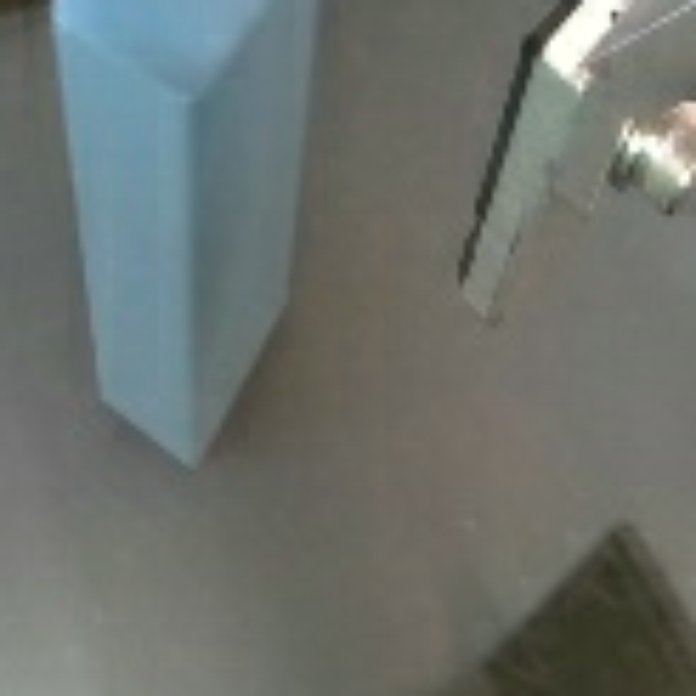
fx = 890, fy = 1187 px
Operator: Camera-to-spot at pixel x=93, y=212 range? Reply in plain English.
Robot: That's 17.9cm.
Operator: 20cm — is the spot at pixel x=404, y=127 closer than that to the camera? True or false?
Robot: False.
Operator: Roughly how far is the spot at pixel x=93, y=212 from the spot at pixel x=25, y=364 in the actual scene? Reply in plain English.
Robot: Looks like 6.7cm.
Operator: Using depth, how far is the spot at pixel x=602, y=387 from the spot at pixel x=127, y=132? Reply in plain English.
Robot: Somewhere around 15.0cm.
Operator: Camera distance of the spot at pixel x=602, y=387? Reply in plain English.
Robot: I'd say 25.3cm.
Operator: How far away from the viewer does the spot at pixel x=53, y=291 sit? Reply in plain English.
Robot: I'd estimate 24.2cm.
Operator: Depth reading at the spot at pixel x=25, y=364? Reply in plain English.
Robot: 23.1cm, roughly.
